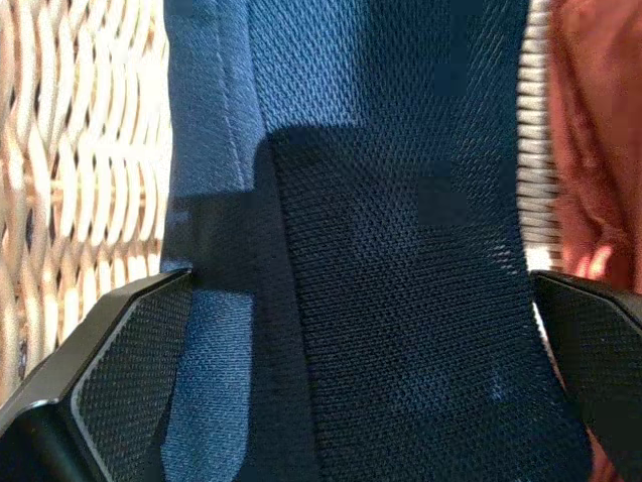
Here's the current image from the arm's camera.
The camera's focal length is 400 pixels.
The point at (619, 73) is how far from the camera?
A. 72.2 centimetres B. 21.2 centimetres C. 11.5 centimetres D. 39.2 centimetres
C
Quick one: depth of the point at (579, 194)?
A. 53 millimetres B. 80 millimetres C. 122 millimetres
C
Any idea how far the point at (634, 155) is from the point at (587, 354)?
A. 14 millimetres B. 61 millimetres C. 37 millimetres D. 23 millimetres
B
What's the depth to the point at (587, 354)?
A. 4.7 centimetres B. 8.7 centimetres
B
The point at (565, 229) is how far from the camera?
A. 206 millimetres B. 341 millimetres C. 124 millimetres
C
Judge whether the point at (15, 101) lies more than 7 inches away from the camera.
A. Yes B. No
B
